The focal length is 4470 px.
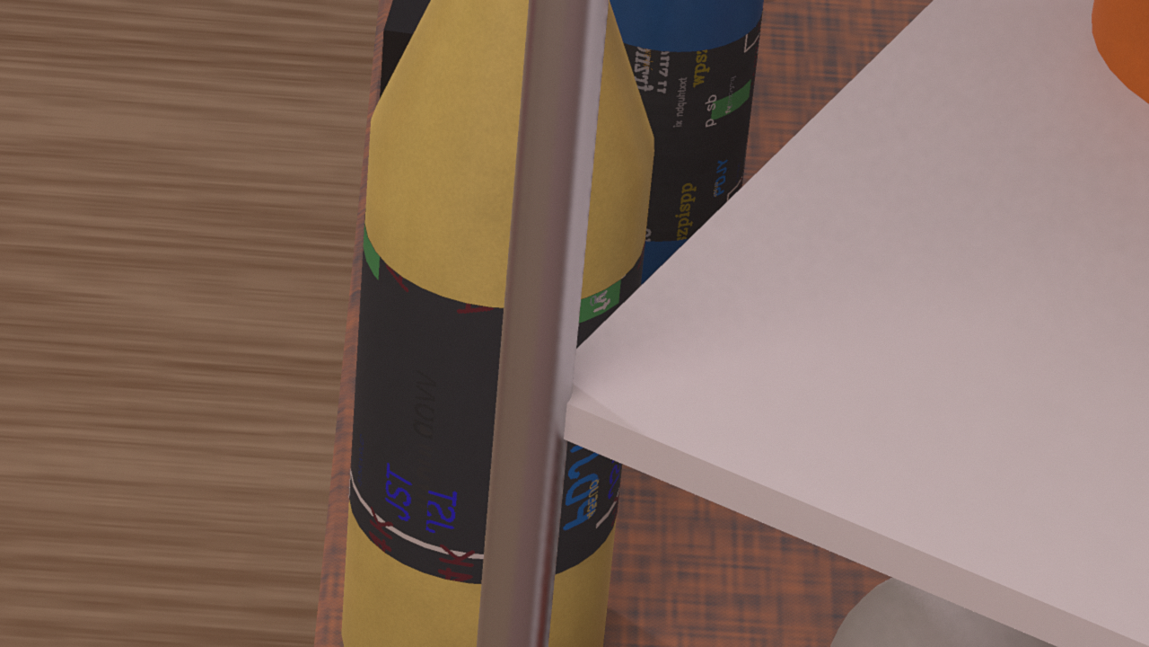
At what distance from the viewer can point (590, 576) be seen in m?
0.990

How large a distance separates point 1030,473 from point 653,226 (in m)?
0.342

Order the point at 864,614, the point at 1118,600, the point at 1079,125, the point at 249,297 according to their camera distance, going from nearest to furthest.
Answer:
the point at 1118,600, the point at 1079,125, the point at 864,614, the point at 249,297

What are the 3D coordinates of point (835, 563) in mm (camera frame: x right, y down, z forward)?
(61, 57, 1053)

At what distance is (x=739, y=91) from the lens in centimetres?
111.1

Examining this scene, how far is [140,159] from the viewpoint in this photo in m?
2.332

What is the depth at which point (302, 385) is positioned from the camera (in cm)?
218.9

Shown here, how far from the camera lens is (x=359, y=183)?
2330mm

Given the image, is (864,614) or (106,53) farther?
(106,53)

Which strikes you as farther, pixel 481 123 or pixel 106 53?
pixel 106 53

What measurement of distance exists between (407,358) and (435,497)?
35 millimetres

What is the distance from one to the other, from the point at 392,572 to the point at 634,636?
0.234 ft

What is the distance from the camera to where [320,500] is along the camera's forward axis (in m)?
2.118

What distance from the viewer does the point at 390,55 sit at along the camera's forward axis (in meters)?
1.174

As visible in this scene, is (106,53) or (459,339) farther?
(106,53)

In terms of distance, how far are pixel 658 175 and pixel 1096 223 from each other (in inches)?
10.72

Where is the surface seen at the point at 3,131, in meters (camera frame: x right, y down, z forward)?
(-0.299, -0.100, 2.343)

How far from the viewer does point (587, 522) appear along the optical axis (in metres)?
0.978

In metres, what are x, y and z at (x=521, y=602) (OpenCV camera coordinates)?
(-0.010, 0.051, 0.820)

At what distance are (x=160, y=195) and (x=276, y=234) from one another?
6.8 cm

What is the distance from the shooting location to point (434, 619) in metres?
0.984

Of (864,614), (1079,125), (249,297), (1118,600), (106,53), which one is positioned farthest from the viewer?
(106,53)
